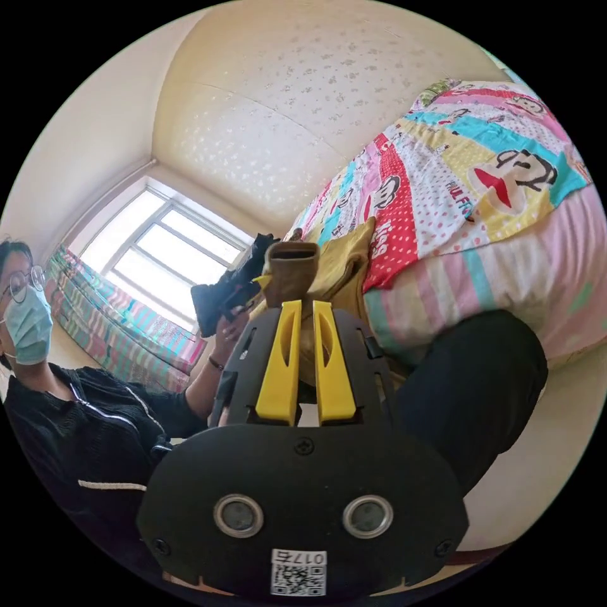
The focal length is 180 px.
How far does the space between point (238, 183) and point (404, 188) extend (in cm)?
232.4

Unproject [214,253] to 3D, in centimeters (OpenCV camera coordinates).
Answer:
(-122.5, -76.0, 216.7)

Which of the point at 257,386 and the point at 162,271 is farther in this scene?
the point at 162,271

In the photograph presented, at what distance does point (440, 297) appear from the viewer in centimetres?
19.7

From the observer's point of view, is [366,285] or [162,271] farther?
[162,271]

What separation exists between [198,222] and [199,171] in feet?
2.53

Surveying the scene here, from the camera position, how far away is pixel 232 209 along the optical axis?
2.21m

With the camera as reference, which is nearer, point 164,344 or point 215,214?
point 164,344

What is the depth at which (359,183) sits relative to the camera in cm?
78.0

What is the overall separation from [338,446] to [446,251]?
0.26 meters

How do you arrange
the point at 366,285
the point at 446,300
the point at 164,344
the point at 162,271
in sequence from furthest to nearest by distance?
1. the point at 162,271
2. the point at 164,344
3. the point at 366,285
4. the point at 446,300

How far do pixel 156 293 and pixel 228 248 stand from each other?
1164 mm

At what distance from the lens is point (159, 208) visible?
1.82 metres

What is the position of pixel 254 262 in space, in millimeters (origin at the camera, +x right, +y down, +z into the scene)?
(-257, -244, 880)

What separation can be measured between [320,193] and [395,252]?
73.09 inches

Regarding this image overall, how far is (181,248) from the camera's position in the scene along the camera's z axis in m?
1.94

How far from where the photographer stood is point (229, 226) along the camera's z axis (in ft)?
7.19

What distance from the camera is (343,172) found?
1342 mm

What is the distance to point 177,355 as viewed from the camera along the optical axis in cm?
134.3

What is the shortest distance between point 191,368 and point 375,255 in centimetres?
167.0

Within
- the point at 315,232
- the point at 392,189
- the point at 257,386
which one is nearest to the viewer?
the point at 257,386

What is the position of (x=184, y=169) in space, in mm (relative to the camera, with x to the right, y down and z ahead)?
(-1737, -2039, 1741)

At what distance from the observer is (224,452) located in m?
0.04
